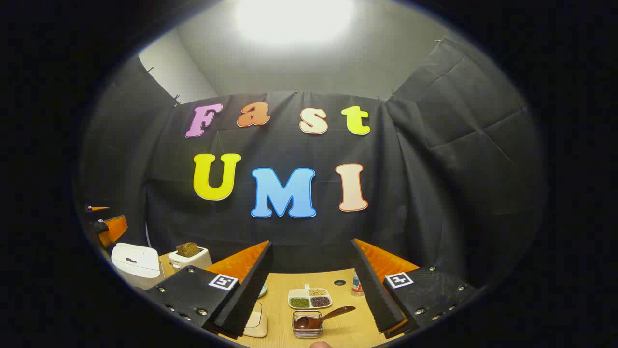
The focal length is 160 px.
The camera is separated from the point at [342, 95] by 120 cm.
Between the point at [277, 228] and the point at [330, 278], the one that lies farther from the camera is the point at [277, 228].
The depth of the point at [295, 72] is 211 cm.
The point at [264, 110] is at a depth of 103 cm.
